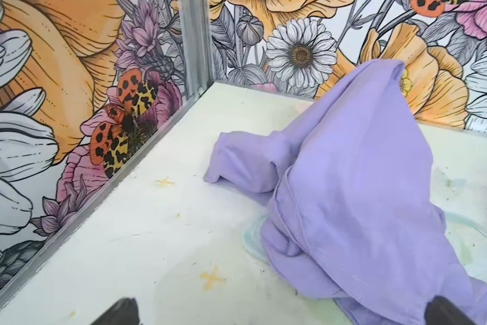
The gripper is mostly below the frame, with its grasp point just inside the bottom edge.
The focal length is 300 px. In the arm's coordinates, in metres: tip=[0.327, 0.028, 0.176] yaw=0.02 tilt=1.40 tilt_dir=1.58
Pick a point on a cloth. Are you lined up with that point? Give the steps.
Cloth: pixel (353, 238)
Where the gripper would land if it went straight down: below the picture
Error right in the picture ≈ 0.070 m
Error up in the picture ≈ 0.116 m
Picture right, in the arm's axes = (cos(yaw), sin(yaw)) = (cos(0.02), sin(0.02)) = (1.000, 0.020)
Picture up, in the arm's axes = (-sin(yaw), cos(yaw)) = (-0.020, 1.000)
Move = error right × picture right + error up × picture up = 0.070 × (1.000, 0.020) + 0.116 × (-0.020, 1.000) = (0.068, 0.117) m
New position = tip + move = (0.327, 0.028) + (0.068, 0.117) = (0.395, 0.145) m
Length of the move = √(0.068² + 0.117²) = 0.135 m
Lined up (within 0.02 m)? 0.135 ≥ 0.02, so no
